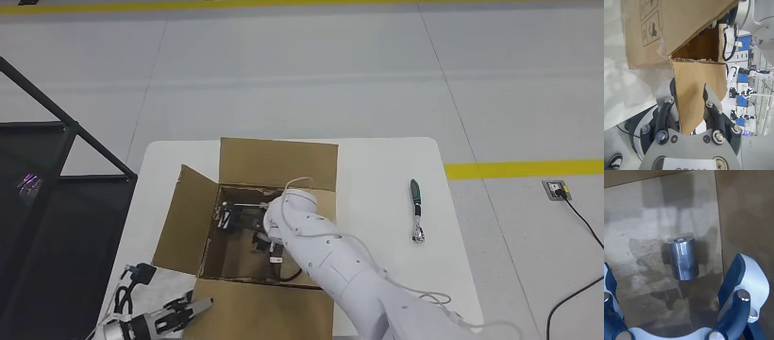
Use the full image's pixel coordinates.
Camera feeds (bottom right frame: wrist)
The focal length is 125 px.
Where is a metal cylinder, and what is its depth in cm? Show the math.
Position in the image: (682, 259)
Edges: (679, 237), (687, 280)
Size in the image = √((687 - 679)² + (280 - 237)²) = 44 px
Actual size ≈ 5.9 cm
Distance from the camera = focal length × actual size / size in the image = 125 × 5.9 / 44 = 16.8 cm
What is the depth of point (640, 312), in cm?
21.3
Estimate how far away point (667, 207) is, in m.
0.176
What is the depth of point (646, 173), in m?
0.148
